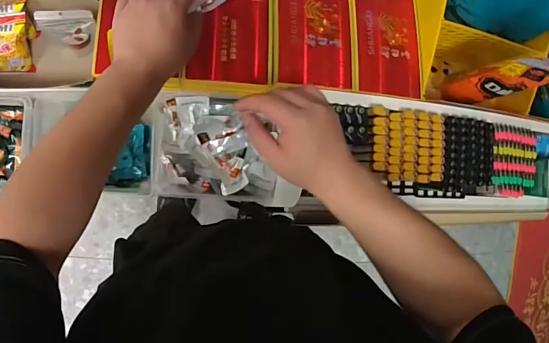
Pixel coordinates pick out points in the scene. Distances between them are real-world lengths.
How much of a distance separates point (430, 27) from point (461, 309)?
0.371 metres

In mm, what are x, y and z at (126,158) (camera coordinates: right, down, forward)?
(-239, -21, 630)

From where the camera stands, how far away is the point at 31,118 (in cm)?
53.1

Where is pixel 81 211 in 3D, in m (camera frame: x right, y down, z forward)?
(-0.164, 0.035, 0.319)

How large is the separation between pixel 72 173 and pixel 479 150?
542 mm

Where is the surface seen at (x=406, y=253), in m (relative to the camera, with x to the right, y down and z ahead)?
(0.127, 0.076, 0.364)

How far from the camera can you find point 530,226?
1.634m

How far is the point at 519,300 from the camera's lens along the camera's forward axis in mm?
1671

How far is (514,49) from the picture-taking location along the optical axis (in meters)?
0.552

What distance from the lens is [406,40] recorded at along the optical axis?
0.539 m

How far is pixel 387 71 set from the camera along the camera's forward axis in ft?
1.746

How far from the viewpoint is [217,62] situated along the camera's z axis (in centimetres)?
47.1

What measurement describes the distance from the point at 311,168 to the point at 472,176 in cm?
31.1

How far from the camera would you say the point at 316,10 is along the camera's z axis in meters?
0.506

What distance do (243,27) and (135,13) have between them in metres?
0.154

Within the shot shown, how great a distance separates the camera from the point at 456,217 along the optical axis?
2.045ft
